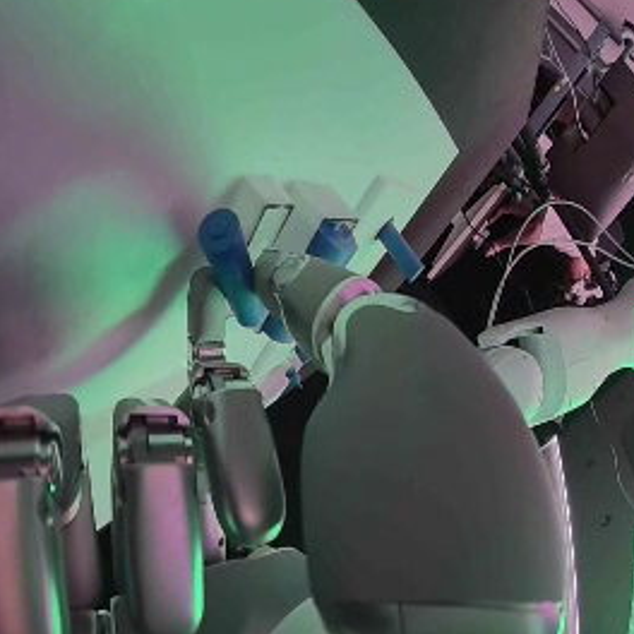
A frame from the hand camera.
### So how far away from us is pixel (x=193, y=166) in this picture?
3.7 in

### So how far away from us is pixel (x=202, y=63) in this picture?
2.9 in

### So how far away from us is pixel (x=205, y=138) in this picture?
3.6 in

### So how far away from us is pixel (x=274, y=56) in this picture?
3.5 in

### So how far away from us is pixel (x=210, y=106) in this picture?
3.3 in

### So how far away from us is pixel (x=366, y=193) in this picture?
8.0 in

